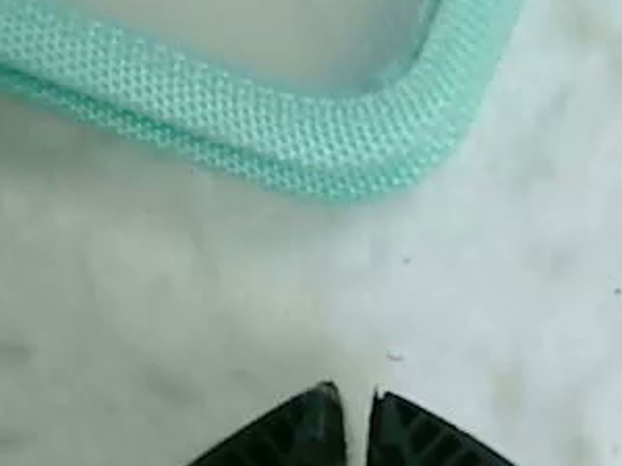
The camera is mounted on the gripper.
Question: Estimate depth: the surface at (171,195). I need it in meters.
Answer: Maybe 0.163 m.

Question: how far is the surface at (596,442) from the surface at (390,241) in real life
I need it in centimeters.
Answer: My estimate is 4.8 cm.

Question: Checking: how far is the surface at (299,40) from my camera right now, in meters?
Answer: Roughly 0.166 m.

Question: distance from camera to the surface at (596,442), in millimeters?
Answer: Estimated at 151 mm.

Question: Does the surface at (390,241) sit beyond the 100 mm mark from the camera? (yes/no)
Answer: yes

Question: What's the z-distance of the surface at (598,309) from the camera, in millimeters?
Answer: Approximately 155 mm.

